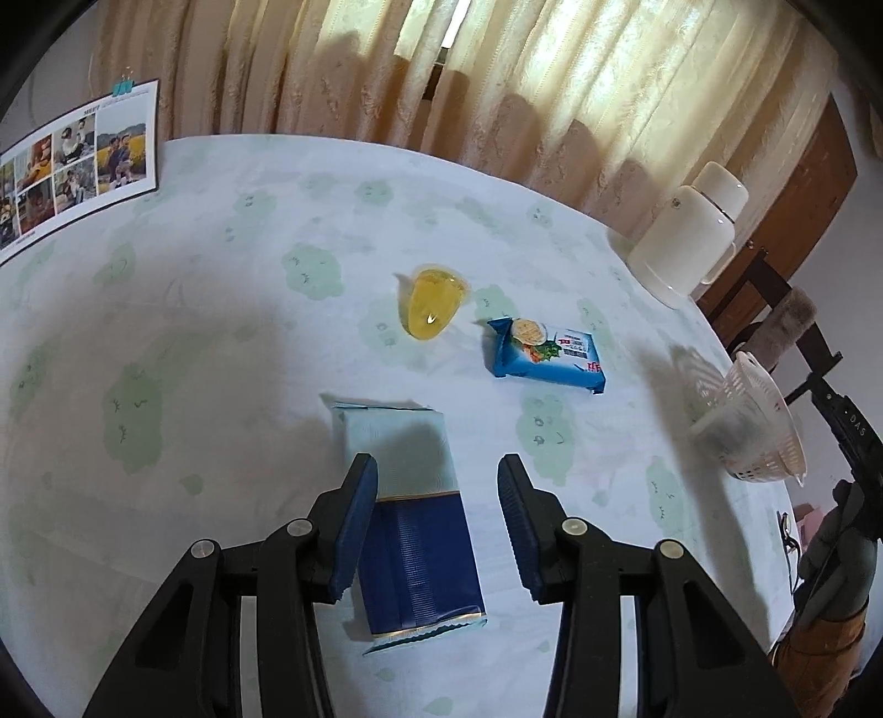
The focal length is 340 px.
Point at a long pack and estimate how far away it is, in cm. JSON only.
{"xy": [408, 524], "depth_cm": 12.8}
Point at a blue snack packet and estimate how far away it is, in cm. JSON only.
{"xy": [544, 353], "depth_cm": 23.3}
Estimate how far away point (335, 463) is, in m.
0.161
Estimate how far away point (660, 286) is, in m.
0.427
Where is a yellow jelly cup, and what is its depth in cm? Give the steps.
Pixel: (432, 307)
Opposite edges: (413, 336), (449, 271)
Size in pixels = sqrt((449 - 413)**2 + (336 - 271)**2) = 74 px
True size ~ 5.0 cm
Distance = focal length * true size / size in pixels = 340 * 5.0 / 74 = 23.0 cm
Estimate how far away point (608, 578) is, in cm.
5.6
